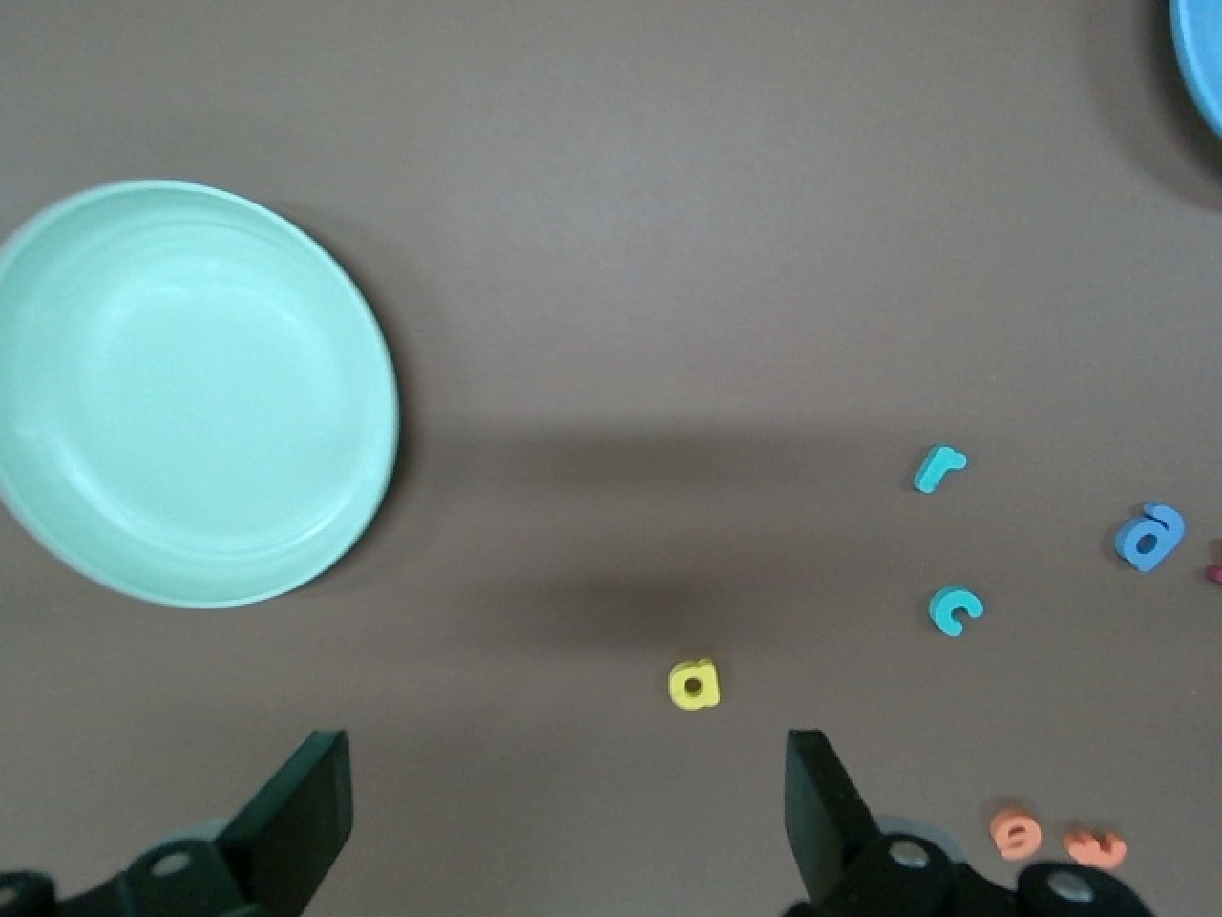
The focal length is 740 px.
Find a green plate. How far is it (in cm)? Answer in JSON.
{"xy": [201, 405], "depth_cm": 35.6}
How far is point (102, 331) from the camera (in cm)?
34.8
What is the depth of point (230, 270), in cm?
34.2
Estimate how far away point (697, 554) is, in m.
0.379
